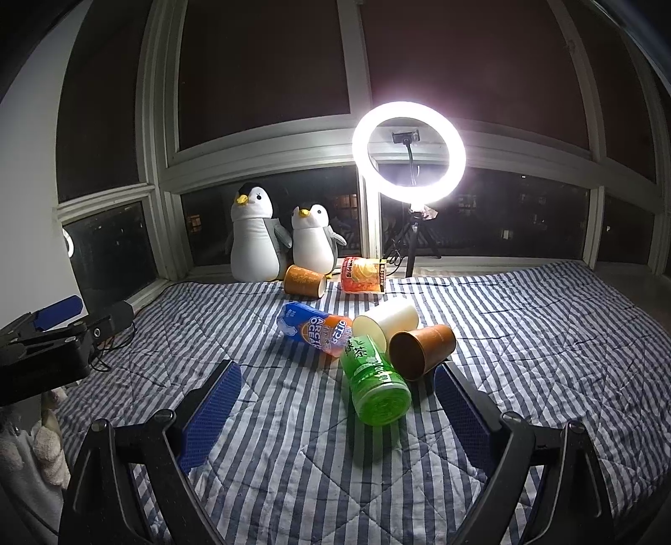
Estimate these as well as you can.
The spot at 338,510 lies at a distance from the striped bedspread seen at 524,356 of about 36.9 cm.
From the lens, the striped bedspread seen at 524,356 is about 34.5 cm away.
The green bottle seen at 375,380 sits 27.9 cm from the camera.
The photo places the spot at 338,510 at a depth of 18.7 cm.
Measured from the camera, the farther of the spot at 479,284 and the spot at 296,204 is the spot at 296,204.
